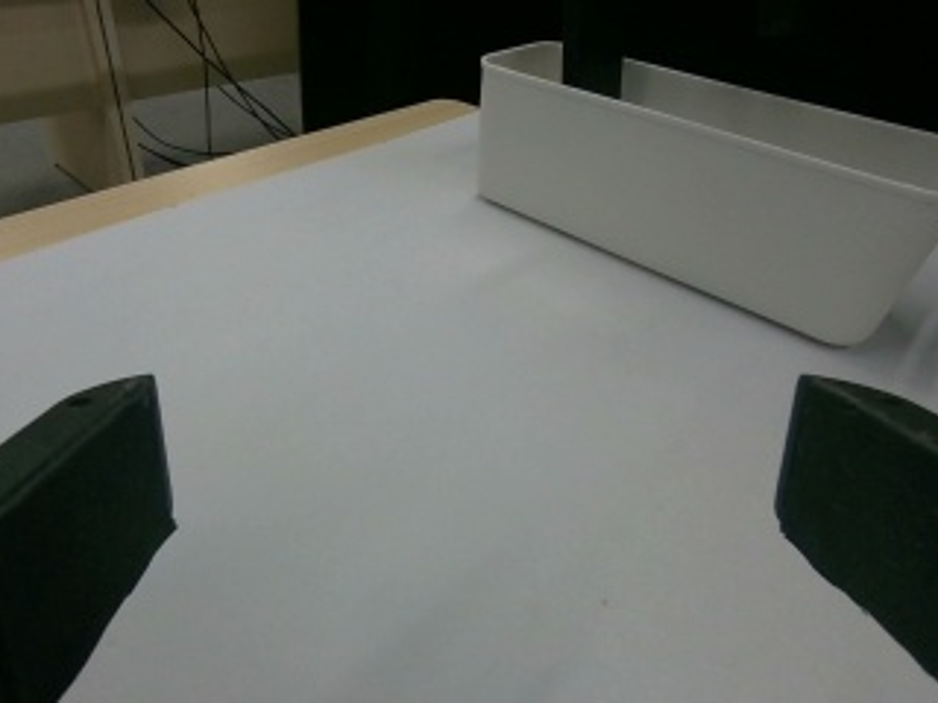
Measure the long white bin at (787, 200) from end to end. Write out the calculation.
Actual size ≈ 25.8 cm
Endpoints: (481, 138), (930, 251)
Size in pixels = √((930 - 481)² + (251 - 138)²) = 463 px
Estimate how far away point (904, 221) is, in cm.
29.4
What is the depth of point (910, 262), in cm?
30.6
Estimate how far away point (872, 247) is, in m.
0.31
